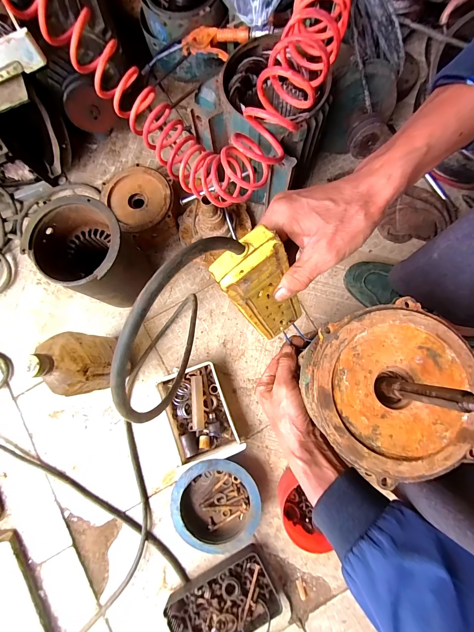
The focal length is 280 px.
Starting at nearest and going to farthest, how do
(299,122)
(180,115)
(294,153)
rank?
(299,122) < (294,153) < (180,115)

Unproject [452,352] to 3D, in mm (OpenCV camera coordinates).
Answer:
(195, 33, 248)

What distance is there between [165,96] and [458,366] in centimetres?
79.9

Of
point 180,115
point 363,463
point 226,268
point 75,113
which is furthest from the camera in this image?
point 180,115

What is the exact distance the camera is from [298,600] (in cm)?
48.9

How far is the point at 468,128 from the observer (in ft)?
0.657

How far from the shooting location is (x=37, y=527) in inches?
20.56

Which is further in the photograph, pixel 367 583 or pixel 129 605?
pixel 129 605

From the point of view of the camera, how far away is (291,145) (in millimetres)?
427

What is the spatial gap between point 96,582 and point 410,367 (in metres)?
0.653

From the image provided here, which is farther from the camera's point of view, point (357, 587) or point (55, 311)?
point (55, 311)

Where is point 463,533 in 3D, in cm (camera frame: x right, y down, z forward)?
(15.9, 15.2, 19.3)

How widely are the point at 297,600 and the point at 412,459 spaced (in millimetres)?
458

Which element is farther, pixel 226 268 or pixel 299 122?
pixel 299 122

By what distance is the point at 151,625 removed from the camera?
482mm

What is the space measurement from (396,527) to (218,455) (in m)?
0.314

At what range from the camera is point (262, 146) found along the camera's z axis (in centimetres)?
42.8

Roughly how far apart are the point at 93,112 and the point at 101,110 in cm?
1.7

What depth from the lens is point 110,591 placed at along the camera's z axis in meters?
0.489

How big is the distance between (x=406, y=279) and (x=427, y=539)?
28.9 centimetres

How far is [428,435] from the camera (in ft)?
0.796

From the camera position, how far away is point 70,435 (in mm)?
549

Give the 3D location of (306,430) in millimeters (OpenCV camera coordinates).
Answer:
(77, 127, 305)
